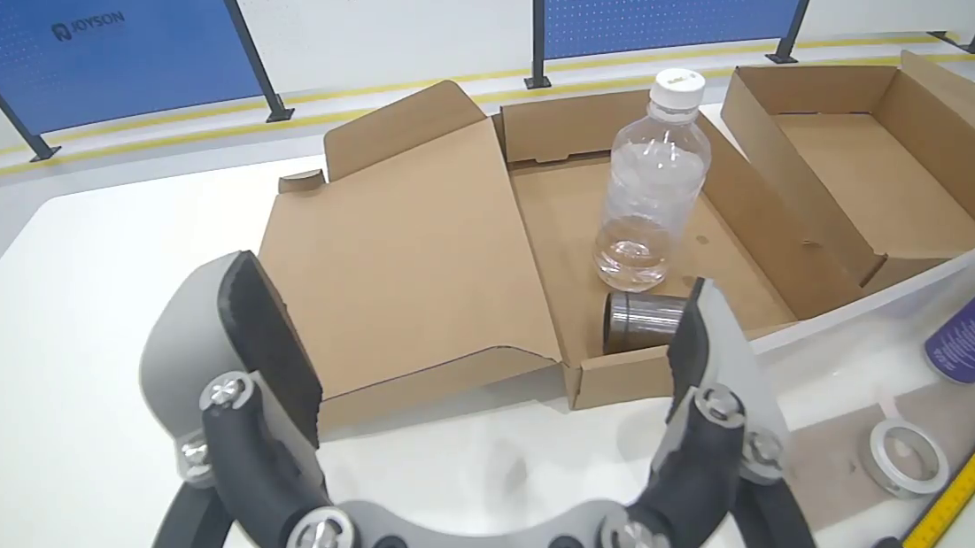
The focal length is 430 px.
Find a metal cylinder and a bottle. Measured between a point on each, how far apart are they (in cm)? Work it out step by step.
Metal cylinder: pixel (638, 321), depth ≈ 29.6 cm
Bottle: pixel (661, 156), depth ≈ 27.8 cm
Offset across the image ≈ 11.2 cm
Depth offset = 29.6 − 27.8 = 1.8 cm
Distance = √(offset across the image² + depth offset²) = √(11.2² + 1.8²) = 11.3 cm
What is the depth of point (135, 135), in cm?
229.8
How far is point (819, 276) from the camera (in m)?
0.321
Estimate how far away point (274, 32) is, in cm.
204.7
